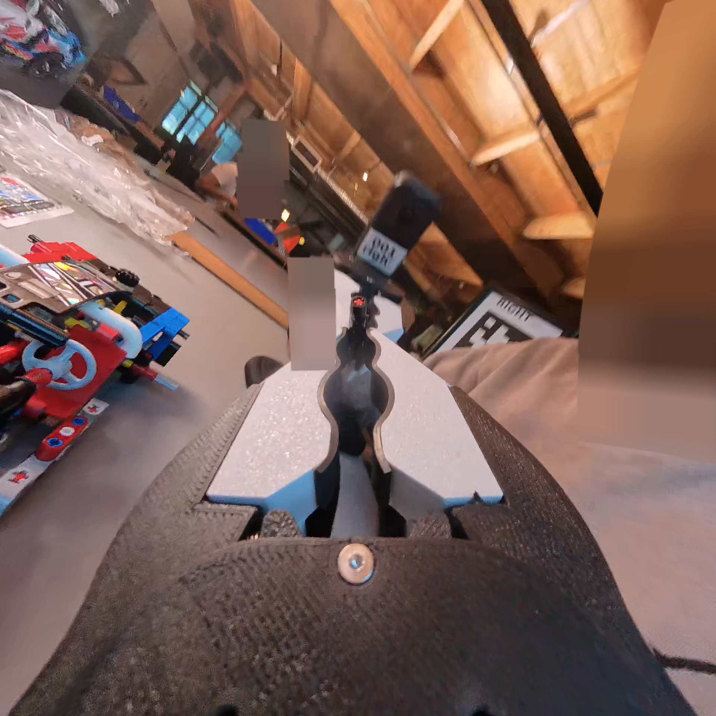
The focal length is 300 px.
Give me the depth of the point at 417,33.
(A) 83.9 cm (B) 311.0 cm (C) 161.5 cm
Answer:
(B)
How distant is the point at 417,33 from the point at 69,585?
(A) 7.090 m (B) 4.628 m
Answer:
(B)
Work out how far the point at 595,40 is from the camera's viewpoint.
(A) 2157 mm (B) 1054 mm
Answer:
(A)
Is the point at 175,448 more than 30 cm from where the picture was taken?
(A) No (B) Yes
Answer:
(A)
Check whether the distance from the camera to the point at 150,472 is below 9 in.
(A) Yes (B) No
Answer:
(A)
